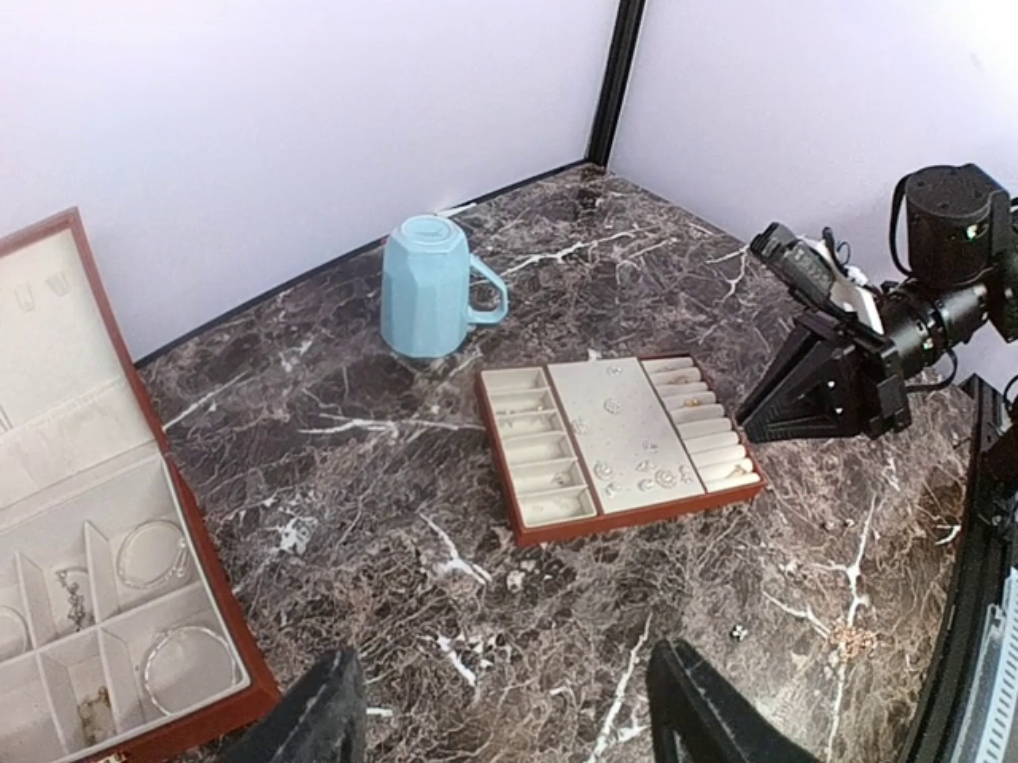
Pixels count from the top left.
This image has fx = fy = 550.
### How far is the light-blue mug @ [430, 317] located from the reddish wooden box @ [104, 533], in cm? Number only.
31.5

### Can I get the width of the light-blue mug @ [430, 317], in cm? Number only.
10.6

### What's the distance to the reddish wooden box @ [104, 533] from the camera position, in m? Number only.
0.314

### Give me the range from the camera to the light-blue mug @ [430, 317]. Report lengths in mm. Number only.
458

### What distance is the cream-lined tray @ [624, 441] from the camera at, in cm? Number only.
42.2

